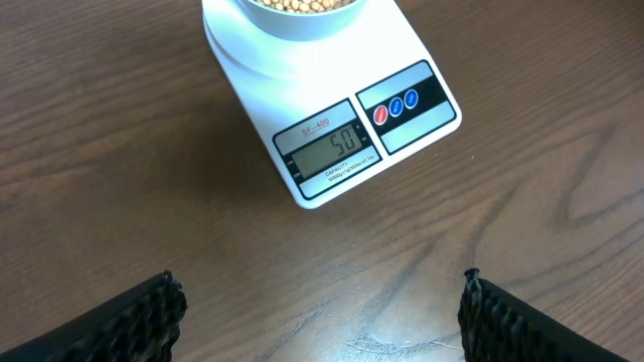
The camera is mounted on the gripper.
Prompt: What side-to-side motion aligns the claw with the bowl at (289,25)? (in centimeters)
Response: Laterally, the bowl at (289,25) lies away from the gripper tips by 2.2 cm to the left.

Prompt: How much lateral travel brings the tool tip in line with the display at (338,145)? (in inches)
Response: Compared with the fingertips, the display at (338,145) sits off to the side by 0.4 in to the right.

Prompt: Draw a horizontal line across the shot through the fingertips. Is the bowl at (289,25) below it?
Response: No.

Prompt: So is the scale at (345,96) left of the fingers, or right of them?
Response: The scale at (345,96) lies to the gripper's right.

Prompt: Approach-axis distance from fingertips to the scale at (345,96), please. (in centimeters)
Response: Along the gripper's pointing direction, the scale at (345,96) lies ahead of the fingertips by 18.5 cm.

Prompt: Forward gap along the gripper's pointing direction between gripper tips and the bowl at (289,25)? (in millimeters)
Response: For the fingertips to be even with the bowl at (289,25), the arm must advance 158 mm.

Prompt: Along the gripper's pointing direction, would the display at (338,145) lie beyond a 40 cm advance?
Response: No

